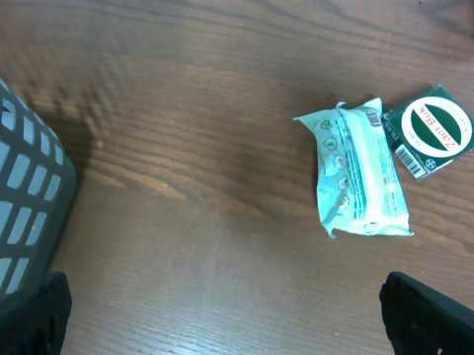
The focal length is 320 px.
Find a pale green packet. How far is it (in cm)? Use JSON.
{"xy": [362, 208], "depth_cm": 24.8}
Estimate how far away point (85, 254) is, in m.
0.294
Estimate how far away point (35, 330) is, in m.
0.083
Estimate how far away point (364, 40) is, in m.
0.331
